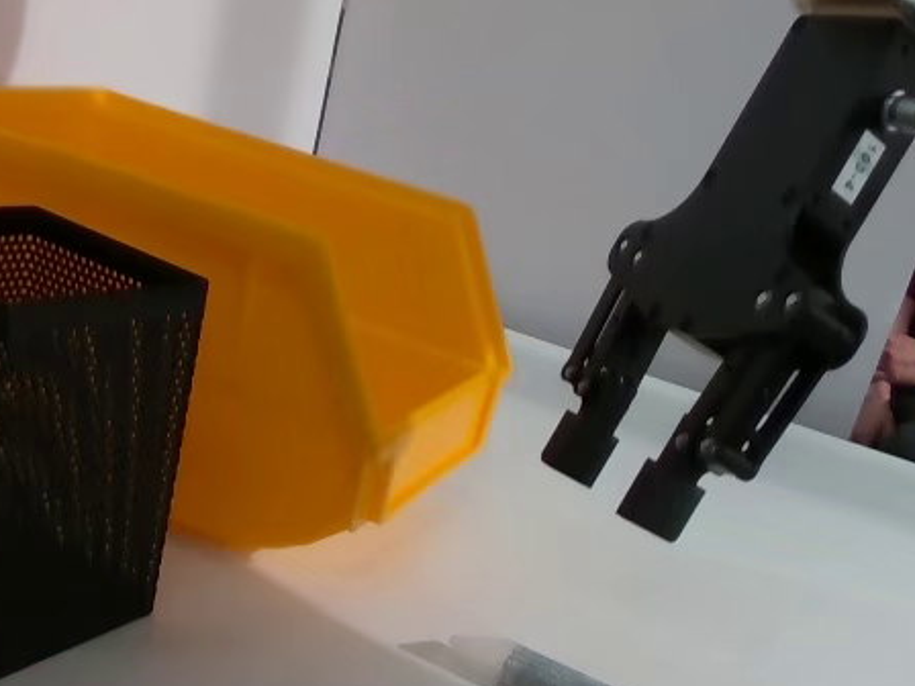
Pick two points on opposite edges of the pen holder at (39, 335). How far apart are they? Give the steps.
True span: about 12.8 cm
Opposite edges: (11, 209), (130, 621)
Apparent span = sqrt((130 - 11)^2 + (621 - 209)^2) = 429 px
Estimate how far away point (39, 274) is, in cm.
37.9
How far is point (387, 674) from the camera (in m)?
0.388
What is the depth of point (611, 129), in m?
0.792
